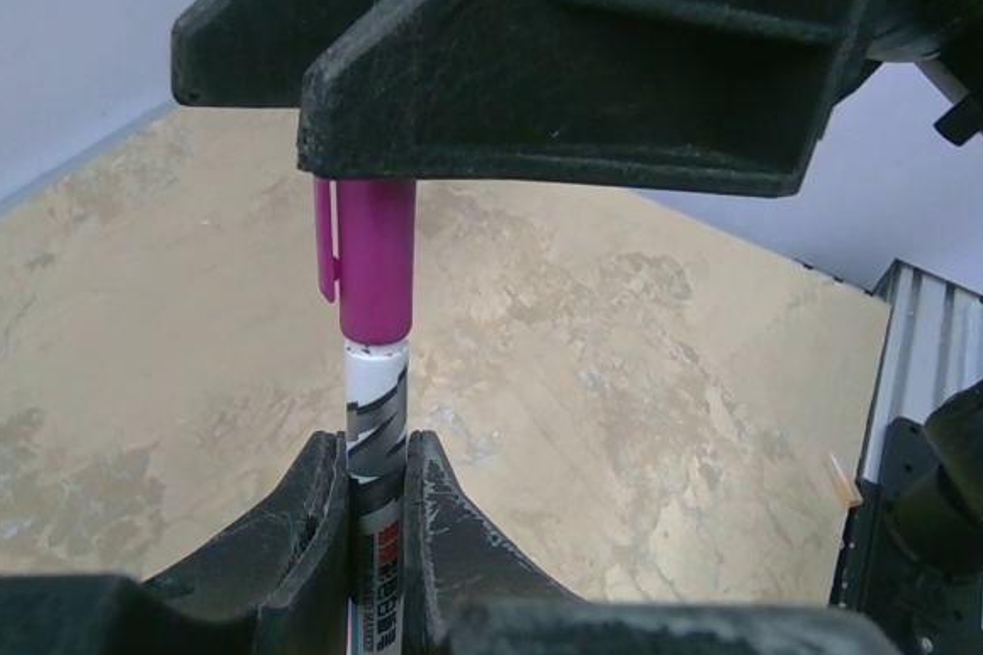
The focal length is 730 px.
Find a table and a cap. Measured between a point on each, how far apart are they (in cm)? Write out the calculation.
Table: pixel (33, 421), depth ≈ 49.9 cm
Cap: pixel (376, 258), depth ≈ 10.1 cm
Difference across the image ≈ 27.0 cm
Depth difference = 49.9 − 10.1 = 39.8 cm
Straight-line distance = √(difference across the image² + depth difference²) = √(27.0² + 39.8²) = 48.1 cm
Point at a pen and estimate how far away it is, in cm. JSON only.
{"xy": [372, 404], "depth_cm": 11.0}
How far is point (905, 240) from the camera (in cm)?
67.2
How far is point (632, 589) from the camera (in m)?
0.464
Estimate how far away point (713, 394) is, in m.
0.576
